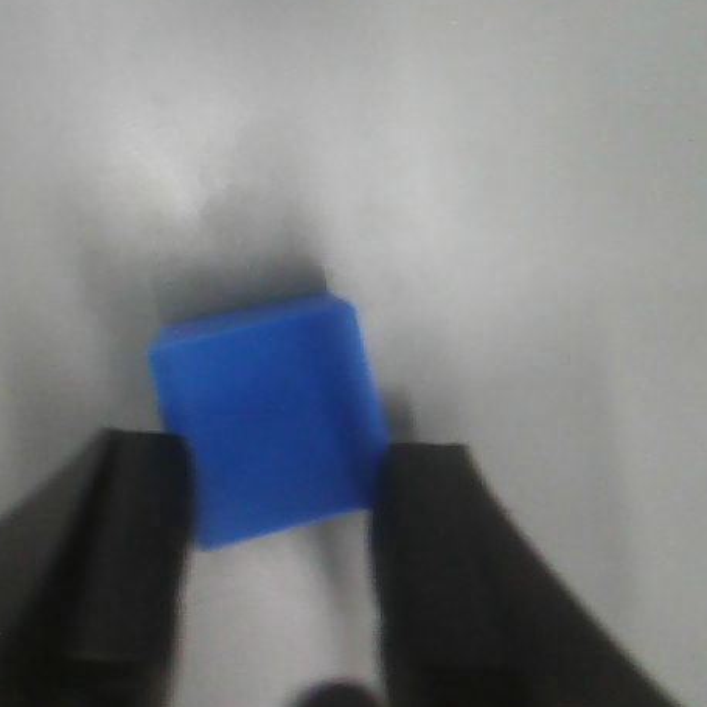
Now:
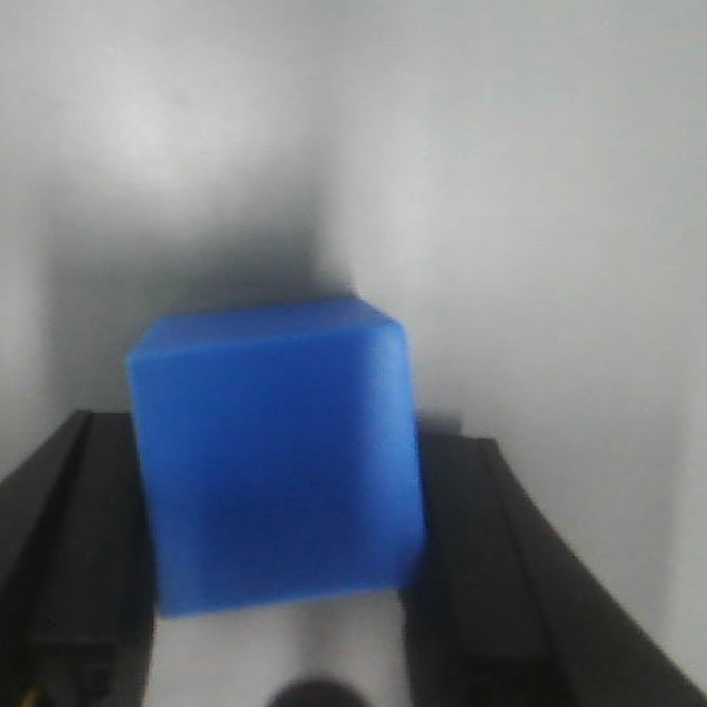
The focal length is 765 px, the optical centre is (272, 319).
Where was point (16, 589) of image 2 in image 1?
on the gripper
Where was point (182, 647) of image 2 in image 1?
[262, 547]
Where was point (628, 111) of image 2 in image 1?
[528, 18]
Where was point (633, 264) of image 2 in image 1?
[566, 146]
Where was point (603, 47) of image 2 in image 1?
out of view
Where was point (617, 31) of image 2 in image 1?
out of view
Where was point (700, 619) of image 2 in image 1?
out of view
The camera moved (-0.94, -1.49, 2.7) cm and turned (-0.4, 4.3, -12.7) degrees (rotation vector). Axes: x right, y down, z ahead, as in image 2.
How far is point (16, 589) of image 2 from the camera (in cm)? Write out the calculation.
In image 1: it moves with the camera, so can't triangulate
Estimated depth: about 7.3 cm
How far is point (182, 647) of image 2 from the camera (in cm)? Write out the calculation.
In image 1: (262, 547)
Lens distortion: small
With the camera's turn undone = (262, 547) rotated by (0.4, -4.3, 12.7) degrees = (155, 528)
Parallax in y = 528 - 647 = -119 px
Pixels from centre = 528 - 319 = 209 px
Depth = (focal length * move down - pixels from centre * move ahead) / parallax = (765 * (-1.49) - 209 * 2.7) / (-119) = (-1139.85 - 564.3) / (-119) = -1704.15 / (-119) = 14.3 cm
